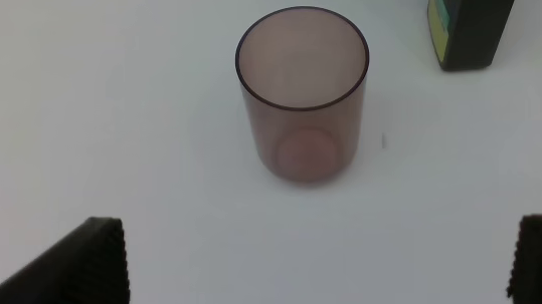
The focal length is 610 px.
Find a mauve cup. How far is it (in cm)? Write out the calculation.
Position in the image: (304, 56)
Endpoints: (243, 85), (362, 102)
Size in the image = sqrt((362 - 243)^2 + (102 - 85)^2) = 120 px
Actual size: about 6.8 cm
Depth = focal length * actual size / size in the image = 610 * 6.8 / 120 = 34.6 cm
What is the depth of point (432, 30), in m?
0.448
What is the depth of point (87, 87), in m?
0.426
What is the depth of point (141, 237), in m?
0.366
